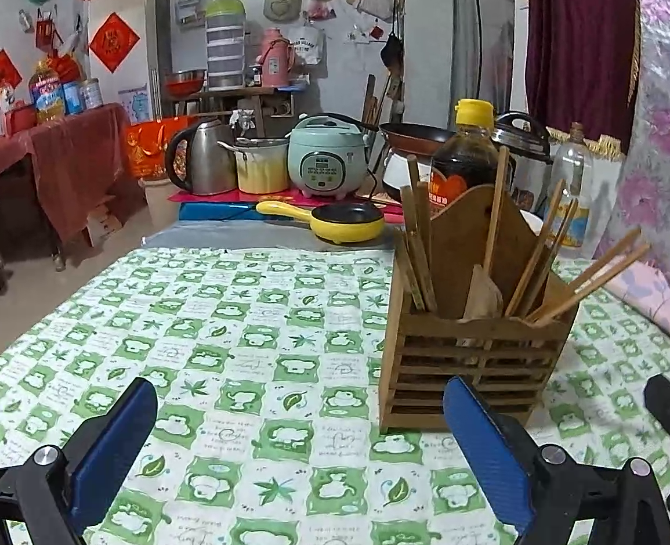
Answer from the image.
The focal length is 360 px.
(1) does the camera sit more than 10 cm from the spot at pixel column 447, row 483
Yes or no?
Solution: Yes.
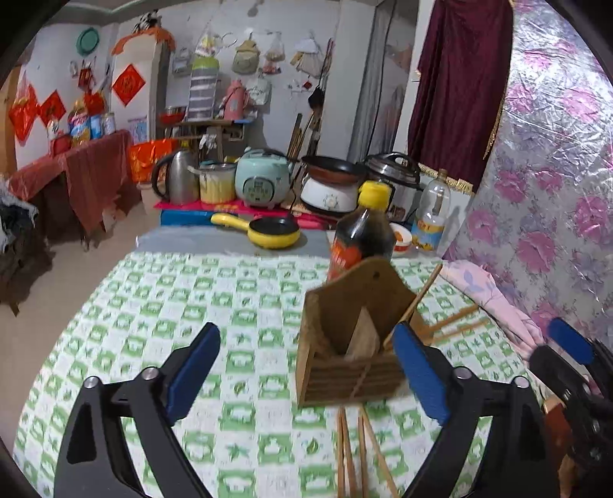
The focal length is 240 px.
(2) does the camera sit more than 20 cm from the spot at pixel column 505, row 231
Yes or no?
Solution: Yes.
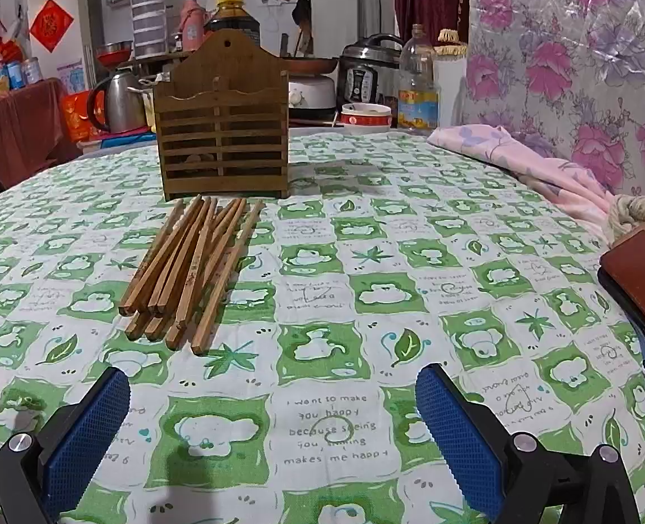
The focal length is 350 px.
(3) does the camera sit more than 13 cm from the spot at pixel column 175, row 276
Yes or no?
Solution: Yes.
